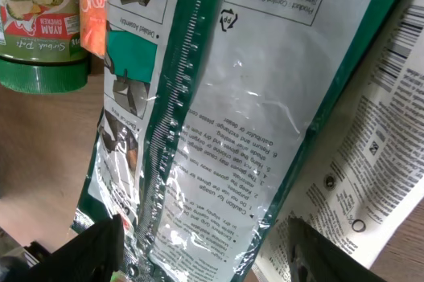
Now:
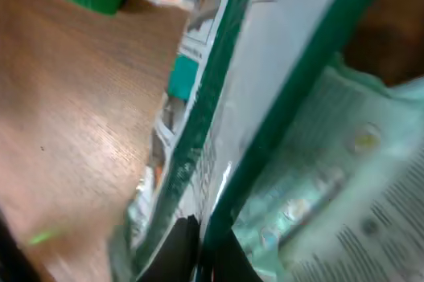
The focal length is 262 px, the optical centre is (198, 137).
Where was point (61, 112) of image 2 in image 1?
[84, 171]
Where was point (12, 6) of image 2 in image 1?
[17, 100]
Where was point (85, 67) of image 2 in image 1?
[86, 129]
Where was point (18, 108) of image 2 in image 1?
[53, 179]
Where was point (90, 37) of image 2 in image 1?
[79, 104]
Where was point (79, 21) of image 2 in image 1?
[66, 94]
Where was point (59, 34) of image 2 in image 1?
[56, 109]
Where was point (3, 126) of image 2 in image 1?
[49, 196]
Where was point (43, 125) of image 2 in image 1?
[76, 186]
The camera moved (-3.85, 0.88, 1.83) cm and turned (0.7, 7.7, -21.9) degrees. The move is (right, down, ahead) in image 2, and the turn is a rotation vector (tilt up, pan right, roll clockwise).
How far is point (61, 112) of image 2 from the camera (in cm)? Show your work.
Match in image 1: (84, 171)
Lens distortion: small
Without the rotation = (84, 171) rotated by (-0.7, -7.7, 21.9) degrees = (34, 121)
Shift in x = 34 - 61 = -27 px
Pixels from centre = 34 - 198 = -164 px
Depth = (focal length × move right - pixels from centre × move ahead) / shift = (262 × (-3.85) - (-164) × 1.83) / (-27) = (-1008.7 - (-300.12)) / (-27) = -708.58 / (-27) = 26.2 cm
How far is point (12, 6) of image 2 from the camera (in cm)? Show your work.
Match in image 1: (17, 100)
Lens distortion: small
Without the rotation = (17, 100) rotated by (-0.7, -7.7, 21.9) degrees = (-9, 21)
Shift in x = -9 - 12 = -21 px
Pixels from centre = -9 - 198 = -207 px
Depth = (focal length × move right - pixels from centre × move ahead) / shift = (262 × (-3.85) - (-207) × 1.83) / (-21) = (-1008.7 - (-378.81)) / (-21) = -629.89 / (-21) = 30.0 cm
